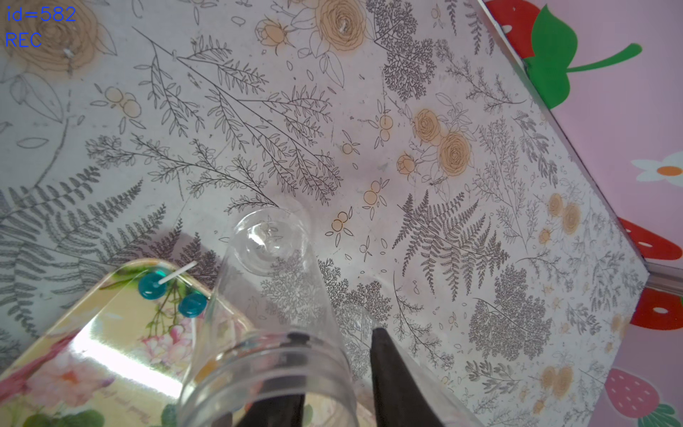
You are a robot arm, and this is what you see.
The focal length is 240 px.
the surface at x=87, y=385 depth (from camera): 0.145 meters
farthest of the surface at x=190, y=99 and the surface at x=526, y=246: The surface at x=526, y=246
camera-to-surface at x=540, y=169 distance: 0.287 meters
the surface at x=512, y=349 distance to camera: 0.296 meters
